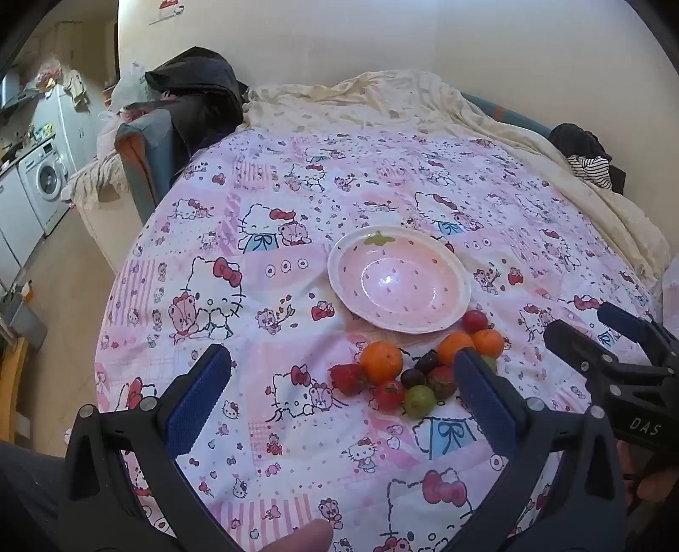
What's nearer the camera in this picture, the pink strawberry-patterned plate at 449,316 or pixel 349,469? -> Pixel 349,469.
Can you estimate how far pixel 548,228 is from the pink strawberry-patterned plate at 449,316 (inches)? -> ~16.5in.
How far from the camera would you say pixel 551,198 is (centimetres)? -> ~60.0cm.
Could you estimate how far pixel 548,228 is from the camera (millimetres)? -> ~464mm.
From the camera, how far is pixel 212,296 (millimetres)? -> ~293mm.
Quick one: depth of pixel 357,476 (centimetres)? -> ~15.9cm.
